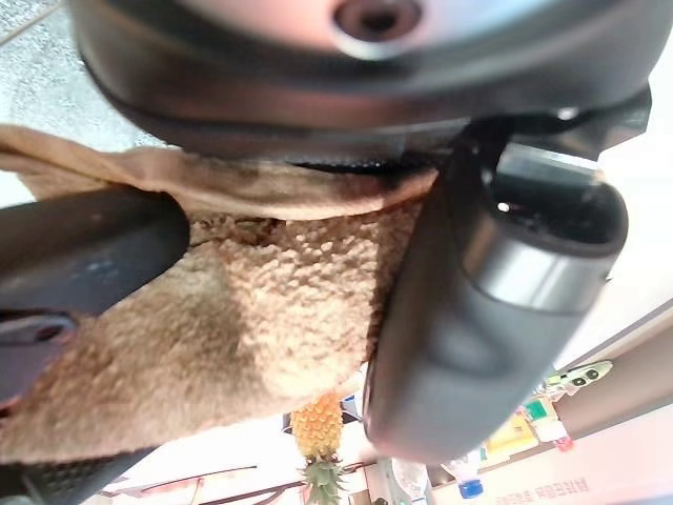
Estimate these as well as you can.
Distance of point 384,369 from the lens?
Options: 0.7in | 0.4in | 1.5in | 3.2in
3.2in
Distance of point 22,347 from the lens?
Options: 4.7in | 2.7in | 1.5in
2.7in
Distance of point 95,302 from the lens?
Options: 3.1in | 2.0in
3.1in
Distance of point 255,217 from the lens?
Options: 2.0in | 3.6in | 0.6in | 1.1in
3.6in
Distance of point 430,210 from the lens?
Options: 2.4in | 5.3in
2.4in
